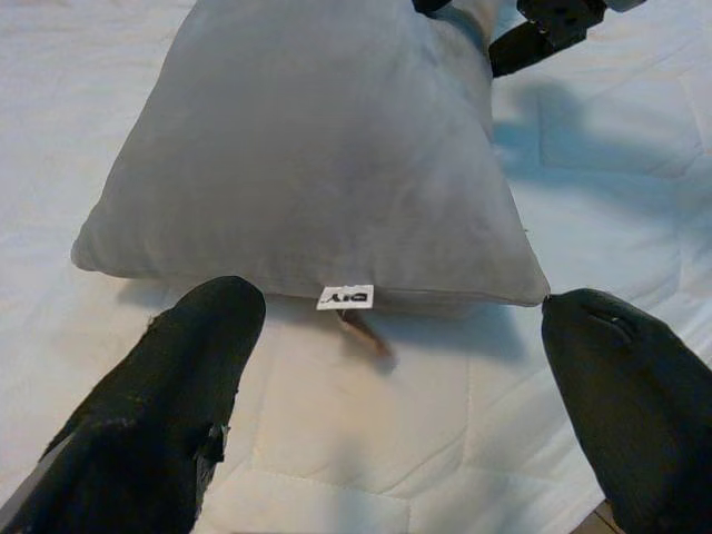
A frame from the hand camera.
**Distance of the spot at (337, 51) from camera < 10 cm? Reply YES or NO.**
NO

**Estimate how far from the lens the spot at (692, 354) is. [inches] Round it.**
3 in or so.

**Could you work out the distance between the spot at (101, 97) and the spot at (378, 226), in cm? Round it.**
44 cm

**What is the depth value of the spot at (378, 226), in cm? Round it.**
About 21 cm from the camera.

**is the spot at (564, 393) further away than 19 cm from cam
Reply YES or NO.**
NO

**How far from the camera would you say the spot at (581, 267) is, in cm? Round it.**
29 cm or so.

